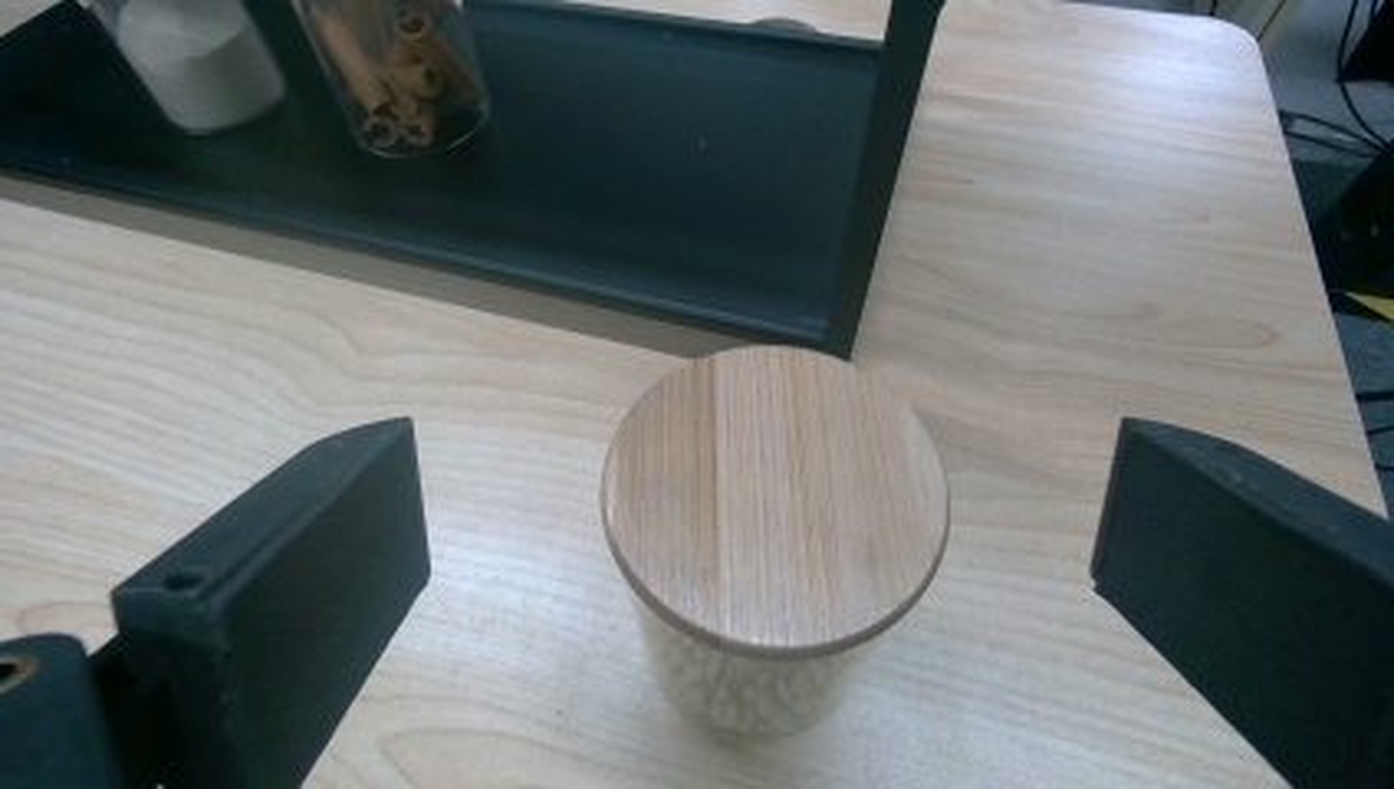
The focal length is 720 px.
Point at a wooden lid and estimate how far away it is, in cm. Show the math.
Pixel: (777, 501)
Edges: (603, 501), (945, 501)
Size in the image = 945 − 603 = 342 px
Real size ≈ 6.5 cm
Depth = focal length × real size ÷ size in the image = 720 × 6.5 ÷ 342 = 13.7 cm
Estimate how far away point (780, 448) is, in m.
0.143
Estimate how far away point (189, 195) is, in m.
0.300
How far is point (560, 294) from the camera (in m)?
0.273
